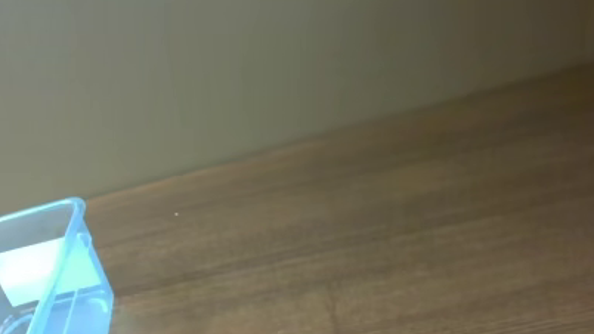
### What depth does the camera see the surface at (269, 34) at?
58.5 cm

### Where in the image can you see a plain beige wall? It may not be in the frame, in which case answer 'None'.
(200, 42)

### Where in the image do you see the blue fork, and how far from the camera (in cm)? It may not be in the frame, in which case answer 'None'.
None

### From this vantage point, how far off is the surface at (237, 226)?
48.2 cm

